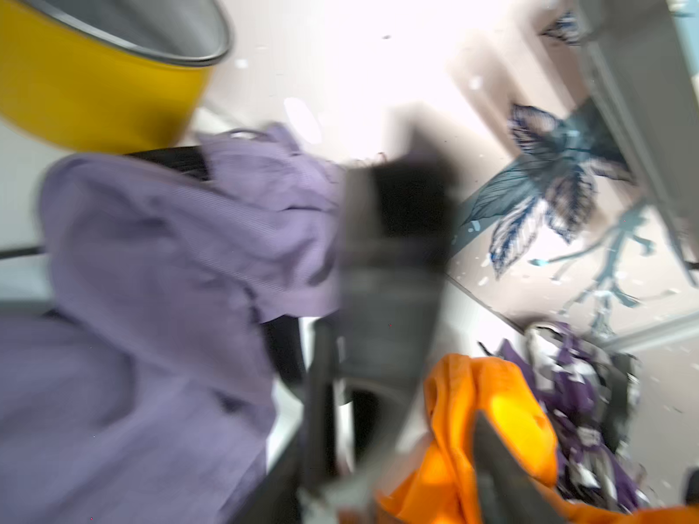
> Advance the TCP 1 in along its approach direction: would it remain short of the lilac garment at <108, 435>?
Yes
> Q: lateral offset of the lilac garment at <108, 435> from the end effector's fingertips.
16.1 cm left or so.
